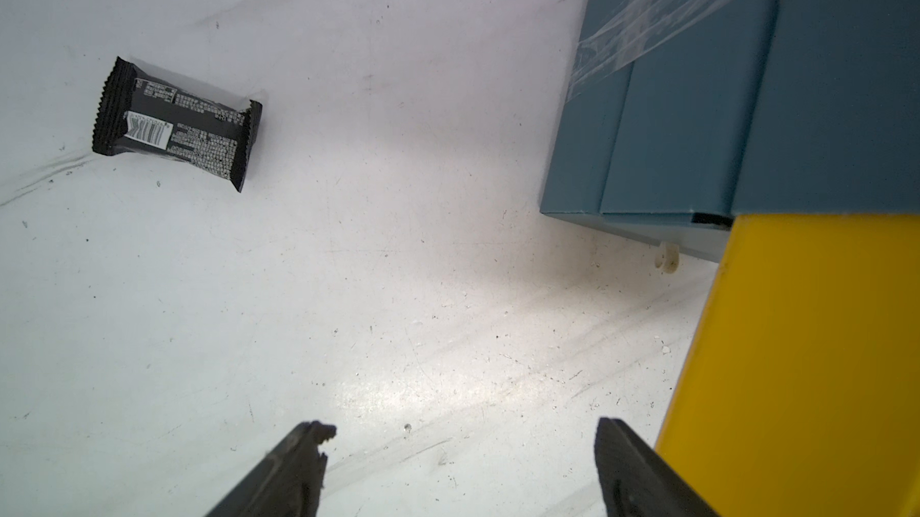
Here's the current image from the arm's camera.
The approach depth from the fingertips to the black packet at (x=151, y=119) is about 14.0 centimetres.
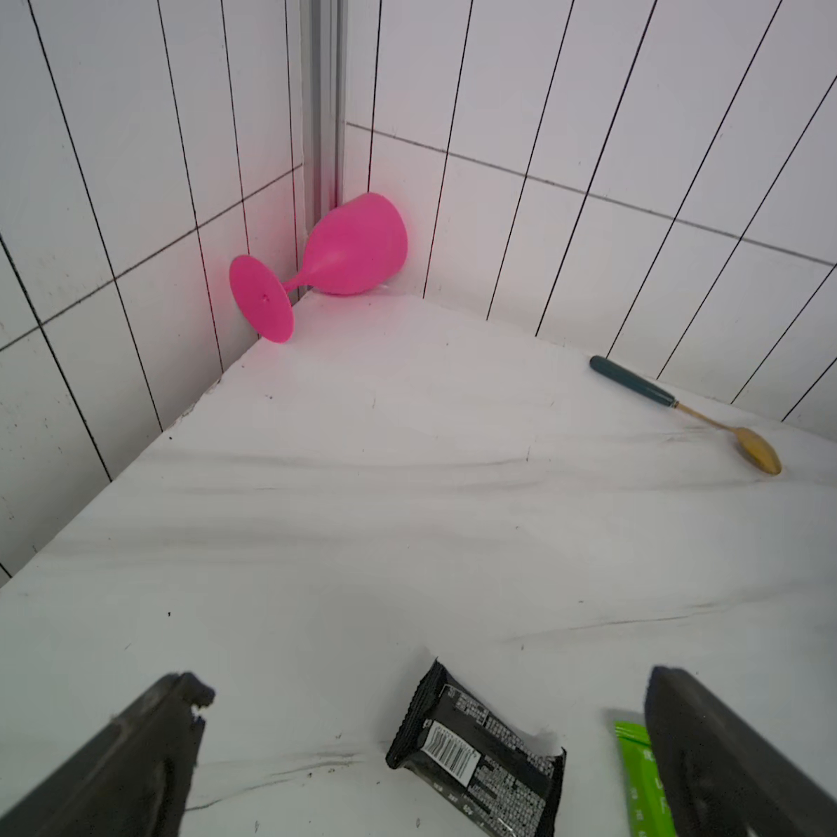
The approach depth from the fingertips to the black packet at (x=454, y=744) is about 7.4 centimetres.
